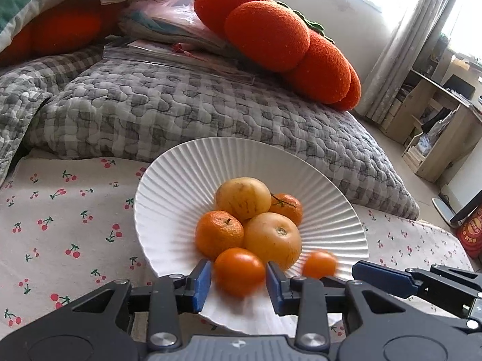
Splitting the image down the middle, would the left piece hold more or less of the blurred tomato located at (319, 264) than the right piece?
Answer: less
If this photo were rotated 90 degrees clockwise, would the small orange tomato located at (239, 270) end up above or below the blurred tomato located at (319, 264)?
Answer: above
